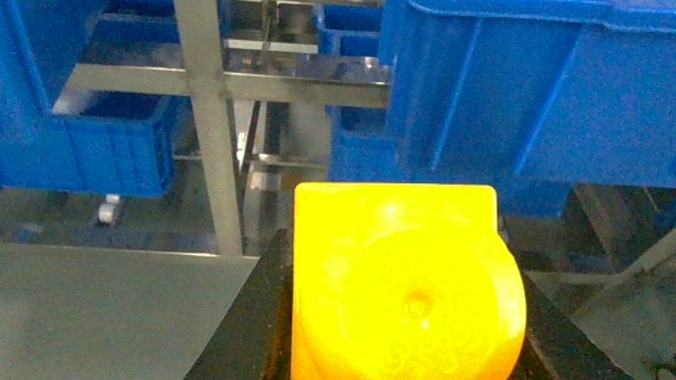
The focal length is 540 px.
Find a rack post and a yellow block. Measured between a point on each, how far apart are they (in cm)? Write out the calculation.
Rack post: pixel (198, 27), depth ≈ 49.5 cm
Yellow block: pixel (403, 327), depth ≈ 6.5 cm
Difference across the image ≈ 17.6 cm
Depth difference = 49.5 - 6.5 = 43.0 cm
Straight-line distance = √(difference across the image² + depth difference²) = √(17.6² + 43.0²) = 46.5 cm
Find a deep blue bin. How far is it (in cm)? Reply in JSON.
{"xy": [554, 27], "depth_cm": 33.9}
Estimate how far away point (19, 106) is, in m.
0.410
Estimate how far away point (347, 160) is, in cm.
87.4
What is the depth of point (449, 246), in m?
0.070
